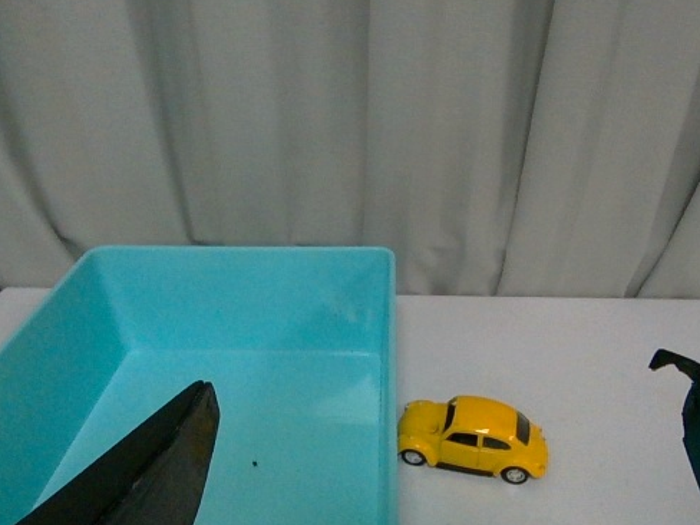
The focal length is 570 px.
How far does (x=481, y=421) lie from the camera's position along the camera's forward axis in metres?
0.374

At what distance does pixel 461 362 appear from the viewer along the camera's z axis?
491mm

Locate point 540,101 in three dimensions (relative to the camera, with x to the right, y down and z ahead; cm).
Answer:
(14.9, -12.7, 44.0)

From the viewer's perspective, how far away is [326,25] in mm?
434

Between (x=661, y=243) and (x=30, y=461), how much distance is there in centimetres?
54.5

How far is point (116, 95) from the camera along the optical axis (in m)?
0.462

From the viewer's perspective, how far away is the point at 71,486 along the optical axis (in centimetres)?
7.4

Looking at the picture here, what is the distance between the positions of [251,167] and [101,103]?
126 mm

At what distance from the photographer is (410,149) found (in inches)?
18.72

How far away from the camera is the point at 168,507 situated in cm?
8.4

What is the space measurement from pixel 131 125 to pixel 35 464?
0.262 meters

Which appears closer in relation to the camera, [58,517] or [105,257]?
[58,517]

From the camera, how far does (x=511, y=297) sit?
1.880 ft

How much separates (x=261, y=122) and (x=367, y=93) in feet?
0.294

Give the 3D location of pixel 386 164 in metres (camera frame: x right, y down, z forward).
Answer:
(0.031, -0.083, 0.485)

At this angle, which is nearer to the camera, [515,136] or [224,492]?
[224,492]

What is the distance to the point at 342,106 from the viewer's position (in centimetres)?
47.1

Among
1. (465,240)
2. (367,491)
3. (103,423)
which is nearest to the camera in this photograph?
(367,491)

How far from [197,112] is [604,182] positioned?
13.74 inches

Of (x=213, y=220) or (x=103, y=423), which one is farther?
(x=213, y=220)

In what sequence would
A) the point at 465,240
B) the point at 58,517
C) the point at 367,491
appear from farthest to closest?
the point at 465,240 → the point at 367,491 → the point at 58,517

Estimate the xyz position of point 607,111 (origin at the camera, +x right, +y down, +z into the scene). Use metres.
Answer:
(0.202, -0.119, 0.437)

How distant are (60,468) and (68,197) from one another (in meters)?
0.247
